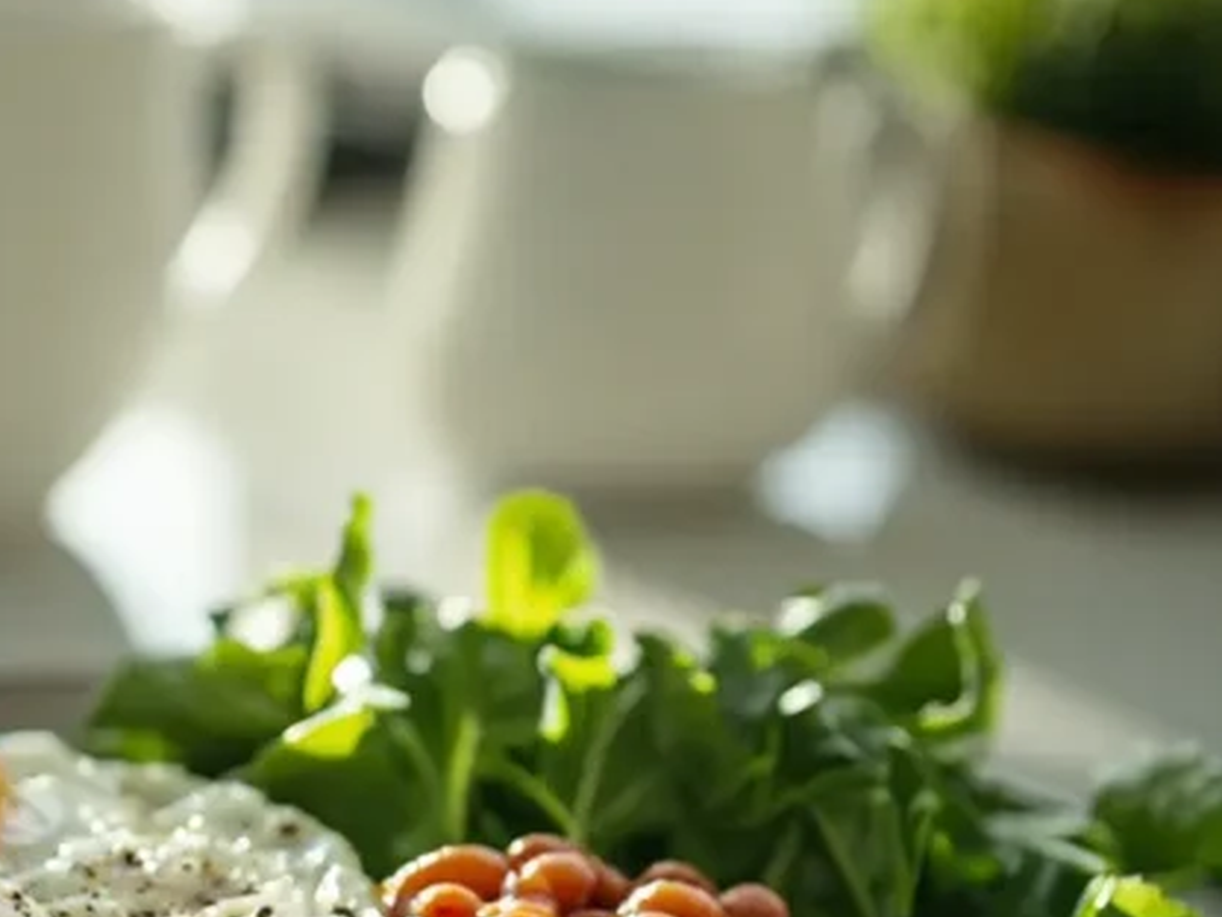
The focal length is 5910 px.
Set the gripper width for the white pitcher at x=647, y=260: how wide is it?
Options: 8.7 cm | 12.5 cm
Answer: 8.7 cm
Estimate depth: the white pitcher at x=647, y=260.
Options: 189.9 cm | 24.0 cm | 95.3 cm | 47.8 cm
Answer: 95.3 cm
